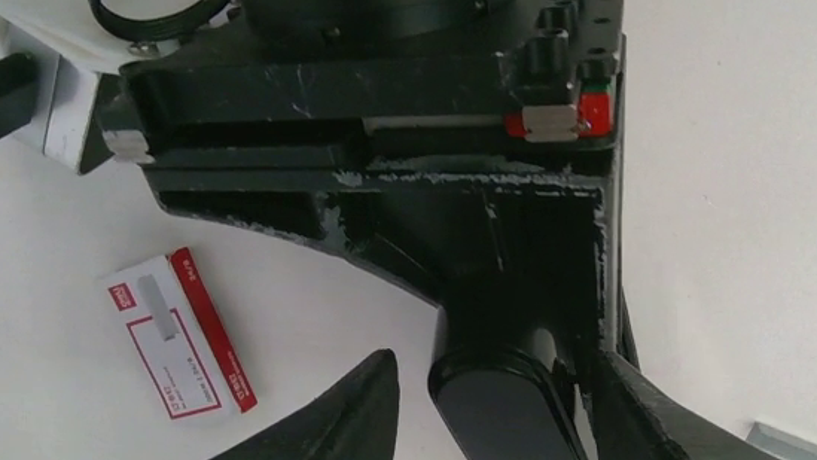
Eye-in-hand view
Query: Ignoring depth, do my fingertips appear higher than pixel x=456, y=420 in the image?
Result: yes
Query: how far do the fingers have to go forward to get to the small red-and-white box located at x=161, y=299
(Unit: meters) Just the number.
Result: 0.070
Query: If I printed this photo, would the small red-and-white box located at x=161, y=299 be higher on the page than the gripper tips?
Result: yes
